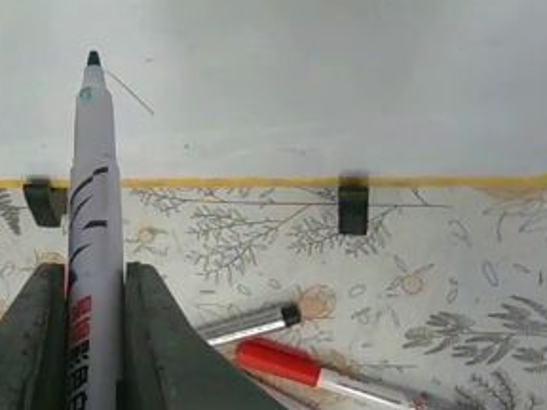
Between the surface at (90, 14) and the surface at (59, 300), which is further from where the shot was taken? surface at (90, 14)
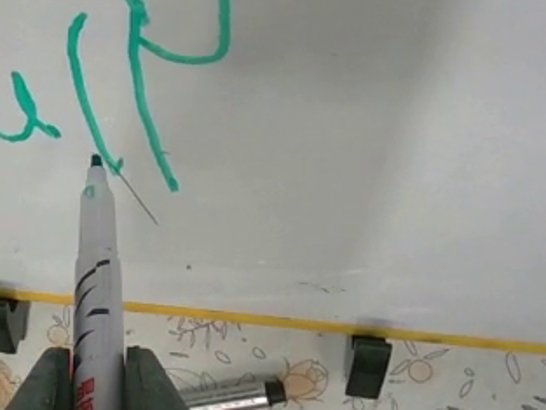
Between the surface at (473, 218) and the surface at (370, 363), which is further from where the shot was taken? surface at (370, 363)
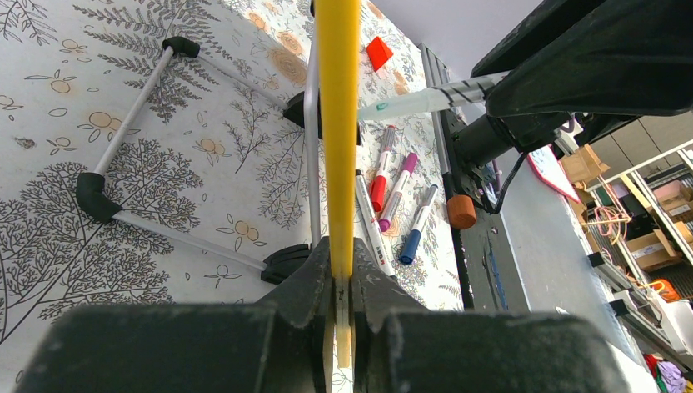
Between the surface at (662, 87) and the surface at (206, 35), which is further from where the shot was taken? surface at (206, 35)
